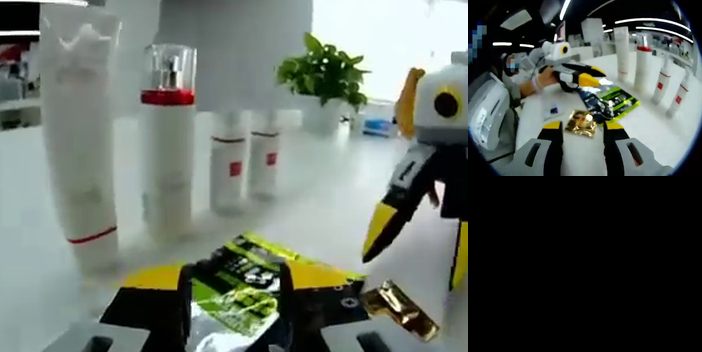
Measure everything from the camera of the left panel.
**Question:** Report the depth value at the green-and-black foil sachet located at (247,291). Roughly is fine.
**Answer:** 0.17 metres.

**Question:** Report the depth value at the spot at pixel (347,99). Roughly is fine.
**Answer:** 0.90 metres.

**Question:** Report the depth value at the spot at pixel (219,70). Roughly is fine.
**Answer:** 2.95 metres.

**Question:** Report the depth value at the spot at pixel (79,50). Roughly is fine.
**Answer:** 0.12 metres.

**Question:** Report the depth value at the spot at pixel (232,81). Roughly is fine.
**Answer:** 2.87 metres.

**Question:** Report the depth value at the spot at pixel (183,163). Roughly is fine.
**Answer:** 0.21 metres.

